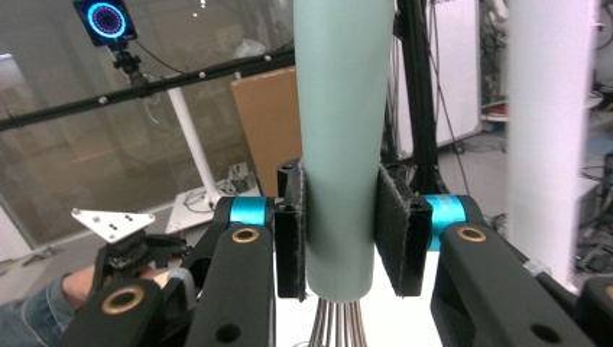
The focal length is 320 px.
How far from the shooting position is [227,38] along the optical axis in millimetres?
2282

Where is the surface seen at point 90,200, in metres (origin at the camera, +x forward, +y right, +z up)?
(2.474, -1.716, -0.219)

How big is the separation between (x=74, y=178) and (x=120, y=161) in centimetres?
35.5

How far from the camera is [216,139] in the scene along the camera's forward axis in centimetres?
253.7

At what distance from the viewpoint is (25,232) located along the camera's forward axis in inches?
94.26

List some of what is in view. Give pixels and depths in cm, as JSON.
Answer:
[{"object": "green handle", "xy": [340, 145], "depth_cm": 8.6}]

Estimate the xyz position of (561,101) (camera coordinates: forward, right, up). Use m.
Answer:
(0.092, 0.075, 0.021)

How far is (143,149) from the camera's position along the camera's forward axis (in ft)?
8.162

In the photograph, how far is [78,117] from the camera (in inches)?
90.44

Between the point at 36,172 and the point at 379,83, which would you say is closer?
the point at 379,83

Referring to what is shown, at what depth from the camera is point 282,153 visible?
1980 mm

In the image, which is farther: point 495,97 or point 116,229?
point 495,97

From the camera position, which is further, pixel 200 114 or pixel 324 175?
pixel 200 114

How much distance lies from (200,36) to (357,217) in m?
2.469

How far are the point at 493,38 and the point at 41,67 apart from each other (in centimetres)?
316.6

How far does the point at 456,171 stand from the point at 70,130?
9.135 feet

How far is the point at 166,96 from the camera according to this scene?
2.425 metres

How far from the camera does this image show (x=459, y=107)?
89.53 inches
